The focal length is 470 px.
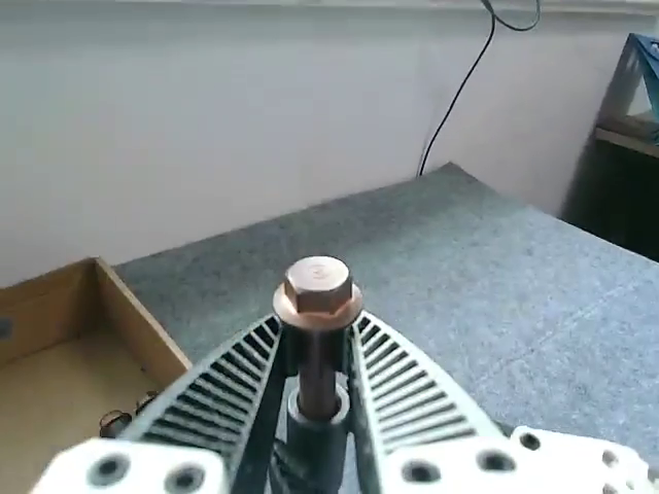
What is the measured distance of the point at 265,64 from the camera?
1.247 feet

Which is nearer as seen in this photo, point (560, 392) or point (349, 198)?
point (560, 392)

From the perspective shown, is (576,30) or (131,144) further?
(576,30)

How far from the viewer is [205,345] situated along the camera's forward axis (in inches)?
12.21

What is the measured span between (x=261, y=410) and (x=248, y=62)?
1.091ft

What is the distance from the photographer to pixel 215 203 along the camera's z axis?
0.411 m

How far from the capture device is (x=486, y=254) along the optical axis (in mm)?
451

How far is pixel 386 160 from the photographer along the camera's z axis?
1.727 feet

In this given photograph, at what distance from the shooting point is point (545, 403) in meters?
0.311

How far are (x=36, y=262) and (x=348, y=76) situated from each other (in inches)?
12.02

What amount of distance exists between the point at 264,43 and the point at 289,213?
163 millimetres

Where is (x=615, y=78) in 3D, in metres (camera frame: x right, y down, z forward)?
(0.508, -0.281, 0.806)

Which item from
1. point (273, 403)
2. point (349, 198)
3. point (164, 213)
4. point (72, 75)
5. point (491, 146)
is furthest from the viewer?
point (491, 146)

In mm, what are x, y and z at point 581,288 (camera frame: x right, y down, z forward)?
(234, 42, 422)

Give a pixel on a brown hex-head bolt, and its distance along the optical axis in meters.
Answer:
(317, 297), 0.104 meters

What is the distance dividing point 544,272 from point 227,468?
424 millimetres

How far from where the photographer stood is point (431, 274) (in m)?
0.412

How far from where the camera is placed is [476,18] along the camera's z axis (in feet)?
1.685
